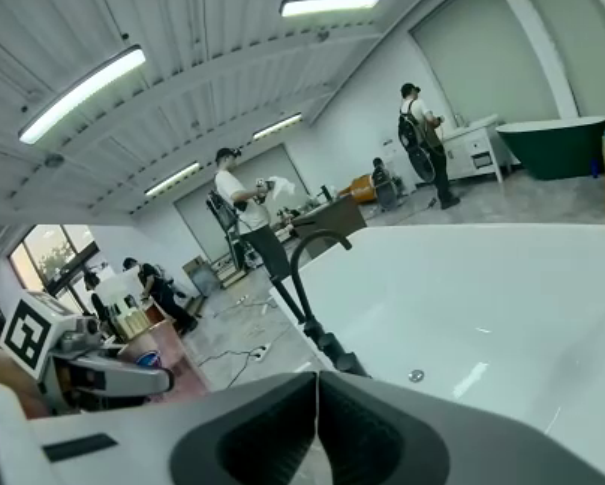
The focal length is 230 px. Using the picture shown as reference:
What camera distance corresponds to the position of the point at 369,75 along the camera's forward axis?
3622mm

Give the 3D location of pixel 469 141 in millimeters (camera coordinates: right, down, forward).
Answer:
(2105, -1361, 2367)

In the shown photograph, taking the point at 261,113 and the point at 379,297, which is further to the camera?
the point at 261,113

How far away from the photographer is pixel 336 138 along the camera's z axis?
16.840ft

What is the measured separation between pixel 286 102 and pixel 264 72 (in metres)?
1.256

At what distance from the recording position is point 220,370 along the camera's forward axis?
1.846 m

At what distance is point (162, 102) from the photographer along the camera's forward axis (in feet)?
7.293

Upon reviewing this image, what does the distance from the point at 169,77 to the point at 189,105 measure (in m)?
0.758

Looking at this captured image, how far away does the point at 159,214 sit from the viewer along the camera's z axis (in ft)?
14.956

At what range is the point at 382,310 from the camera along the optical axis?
4.216 feet

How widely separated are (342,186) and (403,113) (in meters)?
2.760

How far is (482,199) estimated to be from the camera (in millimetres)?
2116

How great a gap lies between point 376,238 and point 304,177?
13.216 ft

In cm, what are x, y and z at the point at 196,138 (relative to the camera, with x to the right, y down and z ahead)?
(-199.1, -196.9, 395.6)

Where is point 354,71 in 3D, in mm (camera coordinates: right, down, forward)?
(921, -3336, 3785)

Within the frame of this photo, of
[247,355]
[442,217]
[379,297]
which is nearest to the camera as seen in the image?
[379,297]

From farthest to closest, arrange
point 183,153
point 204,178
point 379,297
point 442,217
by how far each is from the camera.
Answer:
point 204,178
point 183,153
point 442,217
point 379,297

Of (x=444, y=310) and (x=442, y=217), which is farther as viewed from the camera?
(x=442, y=217)

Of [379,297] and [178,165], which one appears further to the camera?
[178,165]

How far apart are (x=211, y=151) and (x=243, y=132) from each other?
0.741 m

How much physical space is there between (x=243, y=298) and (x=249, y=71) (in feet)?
10.997

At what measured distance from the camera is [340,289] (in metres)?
1.323

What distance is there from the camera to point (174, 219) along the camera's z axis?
15.189 feet
